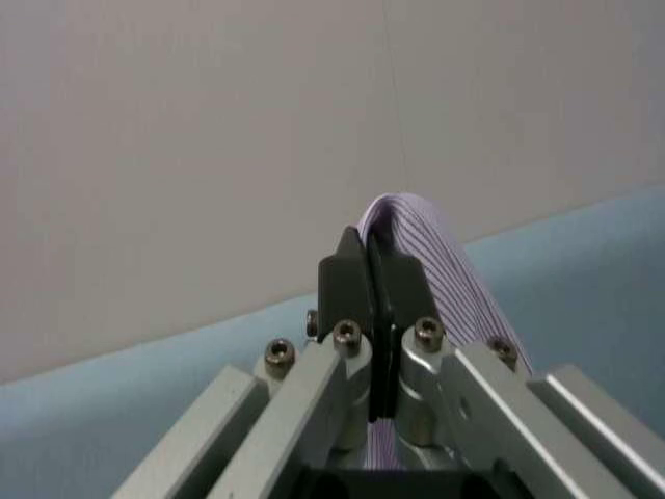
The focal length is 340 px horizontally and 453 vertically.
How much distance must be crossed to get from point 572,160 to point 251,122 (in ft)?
1.619

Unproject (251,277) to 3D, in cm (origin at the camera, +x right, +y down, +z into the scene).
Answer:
(-12.1, 2.9, 52.2)

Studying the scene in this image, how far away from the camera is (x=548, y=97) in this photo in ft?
1.668

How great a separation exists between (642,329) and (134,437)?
2.549 ft

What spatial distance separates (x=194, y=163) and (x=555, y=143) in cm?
55.2

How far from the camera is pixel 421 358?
0.093m

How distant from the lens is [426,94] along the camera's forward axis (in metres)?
0.506

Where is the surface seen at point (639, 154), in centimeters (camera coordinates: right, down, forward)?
(47.9, -11.3, 51.4)

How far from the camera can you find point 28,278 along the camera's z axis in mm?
531

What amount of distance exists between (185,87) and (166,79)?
28 mm

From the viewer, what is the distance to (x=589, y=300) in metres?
0.493

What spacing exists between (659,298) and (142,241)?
78.0 centimetres

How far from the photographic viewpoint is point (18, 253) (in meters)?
0.517

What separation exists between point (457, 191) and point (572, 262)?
0.183 m

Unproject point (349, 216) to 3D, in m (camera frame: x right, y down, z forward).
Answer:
(0.031, -0.040, 0.520)

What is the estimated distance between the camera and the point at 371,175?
20.25 inches

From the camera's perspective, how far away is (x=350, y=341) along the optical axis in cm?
9.3

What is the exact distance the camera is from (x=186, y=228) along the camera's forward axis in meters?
0.513
